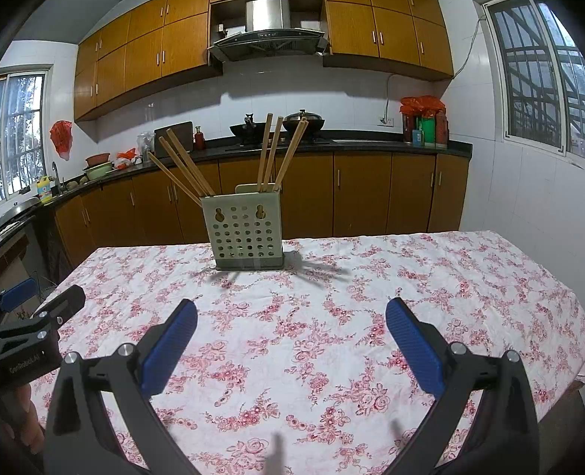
Depth-wise, point (344, 57) exceeds the pale perforated utensil holder located at (243, 232) by 96 cm.
Depth-wise, the floral cloth located at (331, 312) exceeds point (393, 389) by 12 cm.
Depth-wise, point (429, 89) exceeds point (181, 296) by 127 cm.
Depth-wise, point (239, 145) exceeds point (452, 376) by 160 cm.
